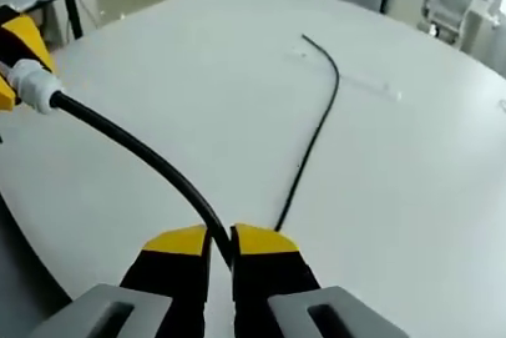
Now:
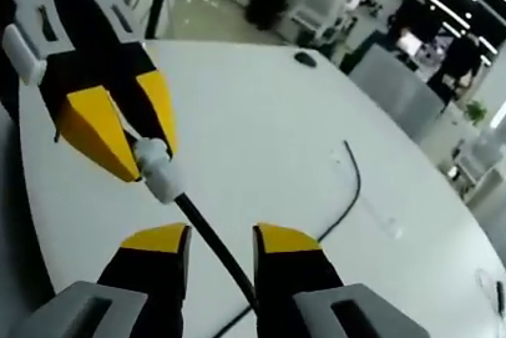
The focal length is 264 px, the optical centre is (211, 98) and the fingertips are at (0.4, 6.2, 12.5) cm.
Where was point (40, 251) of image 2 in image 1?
[37, 255]
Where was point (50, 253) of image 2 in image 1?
[46, 253]
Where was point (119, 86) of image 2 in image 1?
out of view
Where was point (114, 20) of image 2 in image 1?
out of view
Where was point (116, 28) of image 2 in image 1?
out of view
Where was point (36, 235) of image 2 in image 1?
[30, 245]
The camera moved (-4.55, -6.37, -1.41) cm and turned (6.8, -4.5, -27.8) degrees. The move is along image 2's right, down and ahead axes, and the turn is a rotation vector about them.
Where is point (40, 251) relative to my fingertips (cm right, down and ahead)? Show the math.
Same point in image 1: (37, 255)
Lens distortion: too large to triangulate
Depth ≈ 22.2 cm
Right of the camera ≈ -19.9 cm
Down from the camera ≈ 17.8 cm
Offset = (right, down, depth) − fingertips = (-19.9, 17.8, 22.2) − (0.4, 6.2, 12.5) = (-20.3, 11.6, 9.7) cm
Between the fingers? no
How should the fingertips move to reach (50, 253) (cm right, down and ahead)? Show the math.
Same point in image 1: (46, 253)
Lens distortion: too large to triangulate
Depth ≈ 22.4 cm
Right of the camera ≈ -18.6 cm
Down from the camera ≈ 17.9 cm
Offset = (right, down, depth) − fingertips = (-18.6, 17.9, 22.4) − (0.4, 6.2, 12.5) = (-19.0, 11.7, 9.9) cm
Between the fingers? no
